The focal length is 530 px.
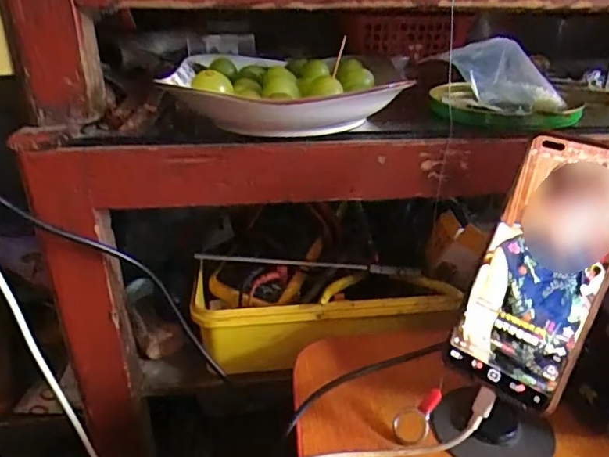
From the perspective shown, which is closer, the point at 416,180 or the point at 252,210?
the point at 416,180

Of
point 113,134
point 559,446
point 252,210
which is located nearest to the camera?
point 559,446

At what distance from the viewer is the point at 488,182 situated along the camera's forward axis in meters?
0.459

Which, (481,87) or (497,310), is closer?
(497,310)

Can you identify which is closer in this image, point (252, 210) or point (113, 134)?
point (113, 134)

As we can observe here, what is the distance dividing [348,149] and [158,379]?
29.0cm

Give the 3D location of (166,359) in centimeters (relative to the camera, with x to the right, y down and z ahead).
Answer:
(-13.9, 13.3, 55.0)

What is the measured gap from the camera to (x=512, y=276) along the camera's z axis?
13.22 inches

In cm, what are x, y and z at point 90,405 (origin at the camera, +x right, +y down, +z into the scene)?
(-19.3, 16.0, 49.3)

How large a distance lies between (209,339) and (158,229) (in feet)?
0.699

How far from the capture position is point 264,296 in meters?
0.551

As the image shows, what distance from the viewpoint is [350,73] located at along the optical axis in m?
0.485

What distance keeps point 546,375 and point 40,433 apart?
0.568m

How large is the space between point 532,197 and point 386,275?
0.217m

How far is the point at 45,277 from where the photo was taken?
686 mm

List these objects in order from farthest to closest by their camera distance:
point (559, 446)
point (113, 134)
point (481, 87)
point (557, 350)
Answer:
point (481, 87), point (113, 134), point (559, 446), point (557, 350)

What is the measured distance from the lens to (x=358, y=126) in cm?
43.4

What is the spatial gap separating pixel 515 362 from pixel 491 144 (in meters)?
0.185

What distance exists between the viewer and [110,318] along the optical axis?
45.5 cm

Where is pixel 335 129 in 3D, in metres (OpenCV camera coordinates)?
(0.024, -0.076, 0.409)

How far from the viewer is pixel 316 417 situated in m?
0.395

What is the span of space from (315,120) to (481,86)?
0.216 meters

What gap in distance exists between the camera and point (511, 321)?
332 mm
